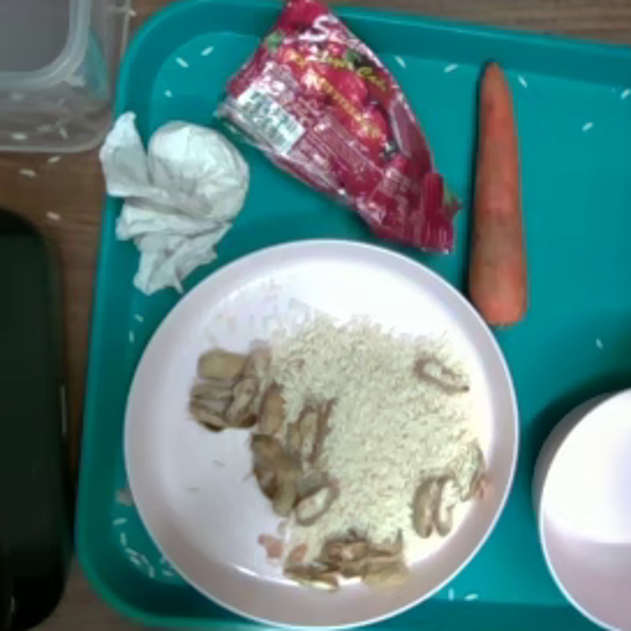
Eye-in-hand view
The crinkled red snack wrapper stays put; if you carried the orange carrot there, would you move it right or left across the image? -> left
If the robot picked up the orange carrot and carried it over to the crinkled red snack wrapper, would it move up or down in the image? -> up
Where the orange carrot seen at (x=495, y=260) currently is, that's where the white tissue seen at (x=176, y=181) should go; what's the move in the camera's left/right, up/down and forward/back directions? -> 0.145 m right, 0.034 m down, 0.025 m forward
Does the width of the crinkled red snack wrapper fall short of 0.03 m? -> nope
